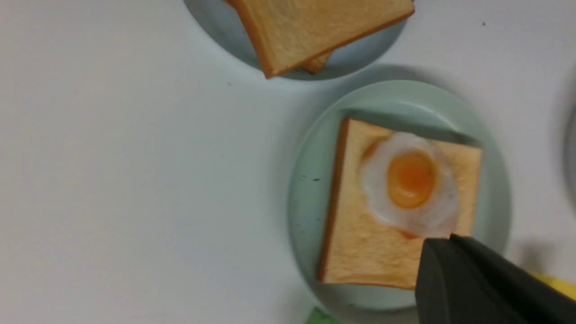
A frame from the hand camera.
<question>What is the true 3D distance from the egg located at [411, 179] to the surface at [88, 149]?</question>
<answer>roughly 0.215 m</answer>
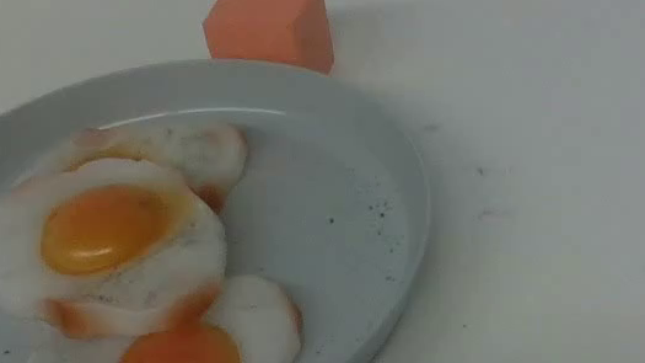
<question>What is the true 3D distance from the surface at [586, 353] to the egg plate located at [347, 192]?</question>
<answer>roughly 0.102 m</answer>
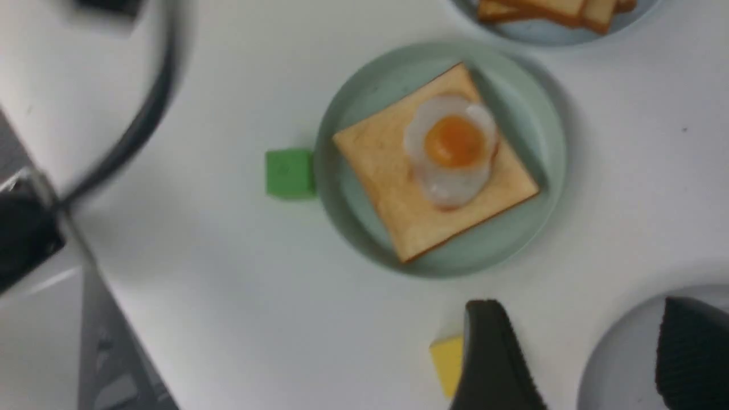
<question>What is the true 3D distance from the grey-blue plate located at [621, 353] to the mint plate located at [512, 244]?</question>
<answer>roughly 0.101 m</answer>
